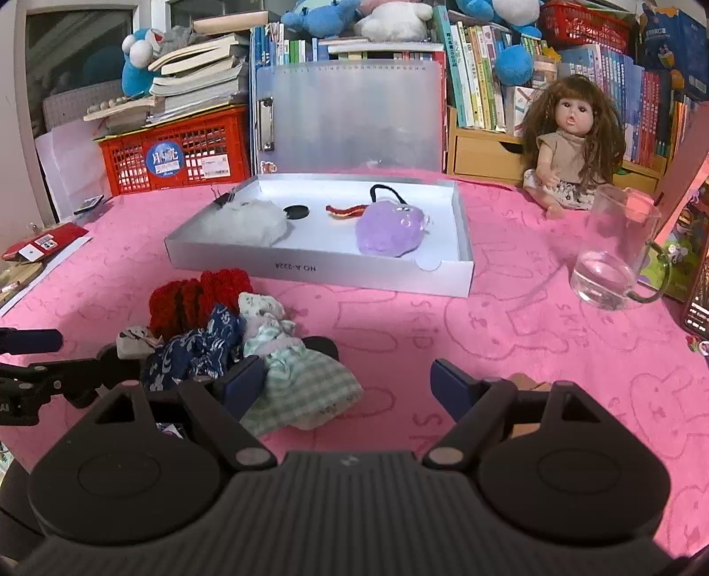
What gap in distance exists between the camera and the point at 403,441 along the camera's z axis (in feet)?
0.54

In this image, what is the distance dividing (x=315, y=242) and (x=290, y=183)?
16.9 cm

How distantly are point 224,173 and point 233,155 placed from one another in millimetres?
42

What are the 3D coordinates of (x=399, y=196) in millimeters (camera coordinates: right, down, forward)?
(63, -113, 419)

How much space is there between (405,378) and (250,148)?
0.54 meters

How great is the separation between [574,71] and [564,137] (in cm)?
17.5

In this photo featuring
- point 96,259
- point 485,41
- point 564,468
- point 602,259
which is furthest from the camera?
point 485,41

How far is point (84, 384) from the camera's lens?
0.469 ft

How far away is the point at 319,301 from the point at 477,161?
43.1cm

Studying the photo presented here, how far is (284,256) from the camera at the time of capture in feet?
0.91

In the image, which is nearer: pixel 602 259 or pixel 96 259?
pixel 602 259

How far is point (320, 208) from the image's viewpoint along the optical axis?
428mm

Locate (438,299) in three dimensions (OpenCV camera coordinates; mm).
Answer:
(72, 14, 264)

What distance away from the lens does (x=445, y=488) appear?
0.153ft

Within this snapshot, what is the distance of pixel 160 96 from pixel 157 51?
0.467 feet

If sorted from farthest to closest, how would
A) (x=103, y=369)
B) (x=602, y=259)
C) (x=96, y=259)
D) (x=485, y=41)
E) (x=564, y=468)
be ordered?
(x=485, y=41) > (x=96, y=259) > (x=602, y=259) > (x=103, y=369) > (x=564, y=468)

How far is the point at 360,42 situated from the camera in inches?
18.70

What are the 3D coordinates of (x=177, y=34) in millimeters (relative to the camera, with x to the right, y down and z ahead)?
(-348, -500, 453)

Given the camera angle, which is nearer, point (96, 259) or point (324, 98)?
point (96, 259)

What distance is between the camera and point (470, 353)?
0.708ft

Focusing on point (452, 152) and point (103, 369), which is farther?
point (452, 152)

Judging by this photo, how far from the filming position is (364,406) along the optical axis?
0.18 m

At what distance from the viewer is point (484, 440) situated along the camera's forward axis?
62mm
